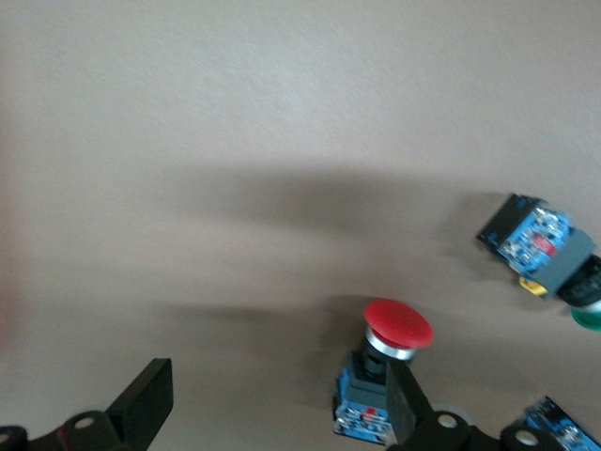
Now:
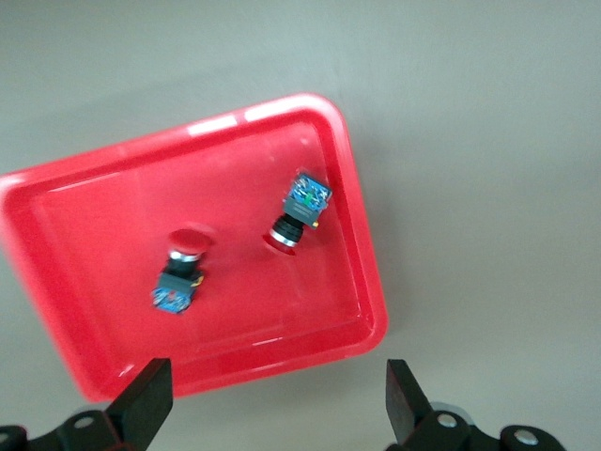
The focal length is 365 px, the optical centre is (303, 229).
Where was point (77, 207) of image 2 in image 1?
out of view
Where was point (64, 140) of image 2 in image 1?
out of view
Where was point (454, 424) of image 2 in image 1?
on the gripper
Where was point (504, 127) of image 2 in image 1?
[221, 163]
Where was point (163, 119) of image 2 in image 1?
out of view
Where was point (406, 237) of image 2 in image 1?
[27, 276]
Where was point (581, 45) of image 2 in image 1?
[373, 80]
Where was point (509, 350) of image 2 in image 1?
out of view
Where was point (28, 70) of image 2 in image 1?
out of view
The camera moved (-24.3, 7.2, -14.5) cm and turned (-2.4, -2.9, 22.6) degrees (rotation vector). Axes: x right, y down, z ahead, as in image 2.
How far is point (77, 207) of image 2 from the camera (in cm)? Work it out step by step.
Same point in image 1: out of view, so can't triangulate
Depth ≈ 35.7 cm
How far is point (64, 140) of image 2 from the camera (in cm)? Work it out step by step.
Same point in image 1: out of view, so can't triangulate
Depth ≈ 34.0 cm
